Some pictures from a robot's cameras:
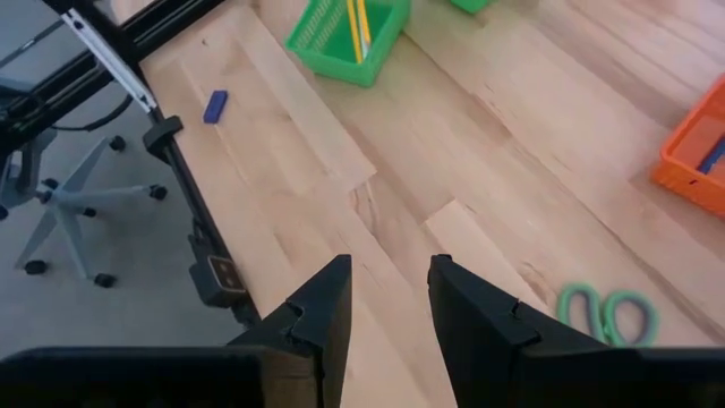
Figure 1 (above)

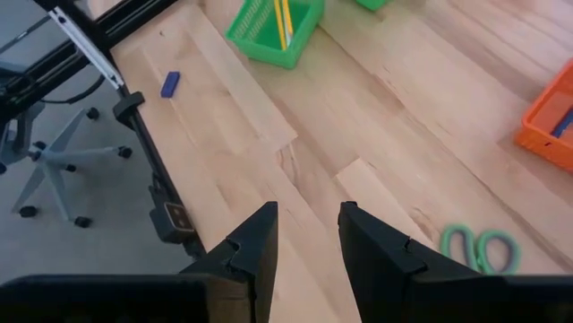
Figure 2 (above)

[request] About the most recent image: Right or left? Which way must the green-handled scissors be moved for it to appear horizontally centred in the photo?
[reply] left
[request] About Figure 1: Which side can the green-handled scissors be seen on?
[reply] right
